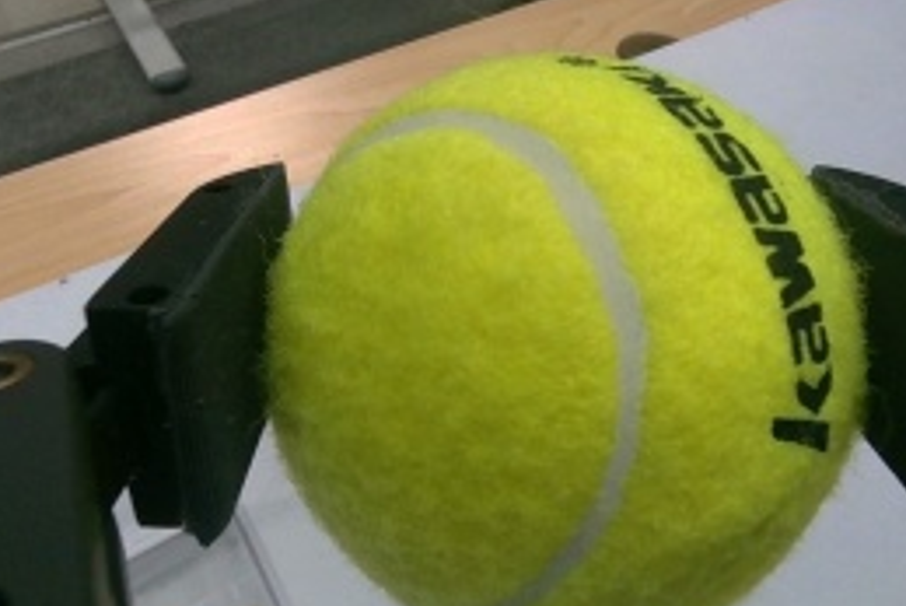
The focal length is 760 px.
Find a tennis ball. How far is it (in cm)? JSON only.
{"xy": [564, 324], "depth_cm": 7.3}
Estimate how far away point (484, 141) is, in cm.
8.0
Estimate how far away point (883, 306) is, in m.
0.09
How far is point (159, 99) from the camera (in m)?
1.40
